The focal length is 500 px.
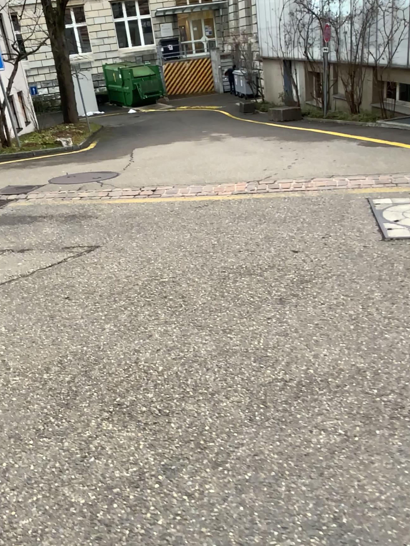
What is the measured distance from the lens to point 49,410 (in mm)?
2346

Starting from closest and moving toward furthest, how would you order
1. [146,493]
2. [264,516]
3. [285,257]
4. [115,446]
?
1. [264,516]
2. [146,493]
3. [115,446]
4. [285,257]

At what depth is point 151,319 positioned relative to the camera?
3058mm

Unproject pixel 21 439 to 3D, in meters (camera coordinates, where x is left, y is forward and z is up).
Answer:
(0.80, 2.19, -0.73)

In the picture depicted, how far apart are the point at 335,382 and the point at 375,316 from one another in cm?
68

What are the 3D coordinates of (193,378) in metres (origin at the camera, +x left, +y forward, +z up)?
(0.06, 2.48, -0.52)

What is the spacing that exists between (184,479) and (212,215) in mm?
3239

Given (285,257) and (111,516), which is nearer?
(111,516)

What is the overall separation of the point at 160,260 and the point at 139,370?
1470mm

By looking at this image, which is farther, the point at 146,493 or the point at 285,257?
the point at 285,257

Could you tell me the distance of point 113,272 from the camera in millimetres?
3770

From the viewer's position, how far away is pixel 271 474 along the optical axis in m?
1.88

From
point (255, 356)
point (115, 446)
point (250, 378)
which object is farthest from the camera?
point (255, 356)

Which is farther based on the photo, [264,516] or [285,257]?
[285,257]

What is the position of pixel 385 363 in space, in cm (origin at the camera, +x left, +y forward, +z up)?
(-89, 246, -45)

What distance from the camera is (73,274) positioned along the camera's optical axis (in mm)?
3799

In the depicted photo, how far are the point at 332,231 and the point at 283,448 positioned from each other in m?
2.53

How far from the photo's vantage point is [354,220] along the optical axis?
14.4 ft

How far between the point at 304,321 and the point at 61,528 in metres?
1.67

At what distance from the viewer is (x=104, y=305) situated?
3.28 m

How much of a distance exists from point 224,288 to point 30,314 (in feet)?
4.19

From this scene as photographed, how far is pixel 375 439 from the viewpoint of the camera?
201 cm

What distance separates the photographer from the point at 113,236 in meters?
4.52
